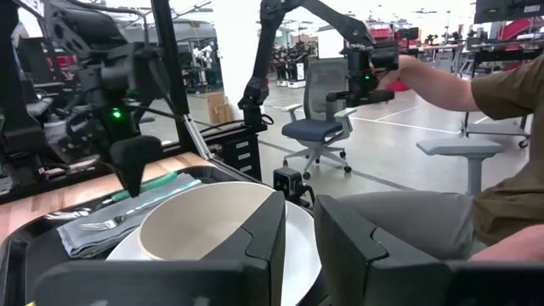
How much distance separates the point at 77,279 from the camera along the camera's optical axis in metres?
0.035

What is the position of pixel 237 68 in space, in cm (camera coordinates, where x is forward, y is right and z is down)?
(357.8, -48.0, -113.3)

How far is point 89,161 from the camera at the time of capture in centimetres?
66.6

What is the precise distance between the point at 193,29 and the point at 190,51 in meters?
0.311

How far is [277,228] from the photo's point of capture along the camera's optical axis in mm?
74

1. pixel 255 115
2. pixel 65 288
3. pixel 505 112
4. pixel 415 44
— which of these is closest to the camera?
pixel 65 288

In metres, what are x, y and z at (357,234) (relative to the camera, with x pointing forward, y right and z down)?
(0.070, 0.021, 0.020)

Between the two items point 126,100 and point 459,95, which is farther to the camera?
point 459,95

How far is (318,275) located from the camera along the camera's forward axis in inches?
11.42

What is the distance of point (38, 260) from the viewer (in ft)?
1.185

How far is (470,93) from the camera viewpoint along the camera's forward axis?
0.567 m

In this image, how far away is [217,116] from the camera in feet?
11.606

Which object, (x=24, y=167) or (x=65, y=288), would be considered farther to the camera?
(x=24, y=167)

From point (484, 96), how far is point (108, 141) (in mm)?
680

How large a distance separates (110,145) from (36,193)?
352mm

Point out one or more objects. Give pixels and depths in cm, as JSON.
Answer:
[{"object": "seated person", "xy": [476, 93], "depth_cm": 55.8}, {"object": "fork", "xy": [101, 225], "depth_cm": 42.2}]

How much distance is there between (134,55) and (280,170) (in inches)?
10.73

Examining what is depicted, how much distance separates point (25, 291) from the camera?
0.313 meters
